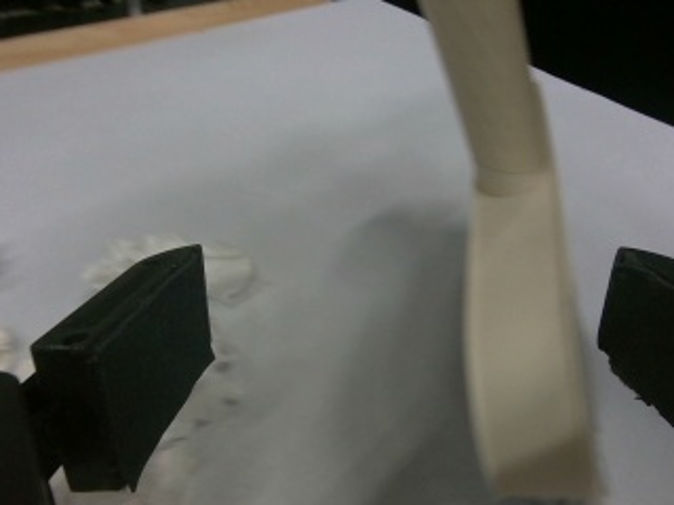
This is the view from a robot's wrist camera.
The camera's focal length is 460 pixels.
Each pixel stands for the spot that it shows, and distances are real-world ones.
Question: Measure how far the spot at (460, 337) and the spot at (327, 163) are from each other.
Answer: ~5 in

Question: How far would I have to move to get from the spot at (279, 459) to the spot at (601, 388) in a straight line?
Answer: Approximately 5 in.

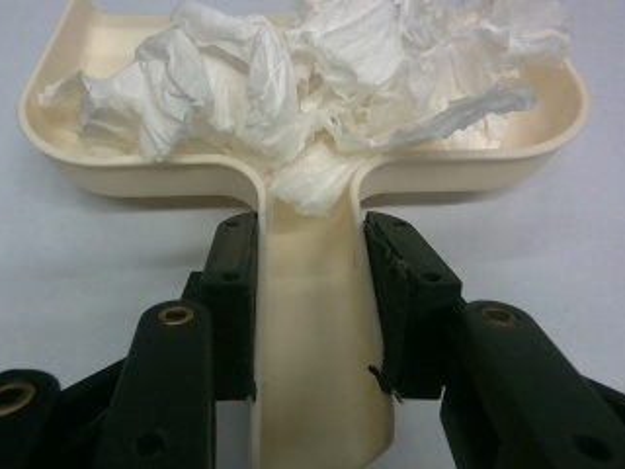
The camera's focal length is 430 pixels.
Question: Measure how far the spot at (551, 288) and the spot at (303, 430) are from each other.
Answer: ~4 in

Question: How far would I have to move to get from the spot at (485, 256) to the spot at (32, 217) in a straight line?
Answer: Approximately 6 in.

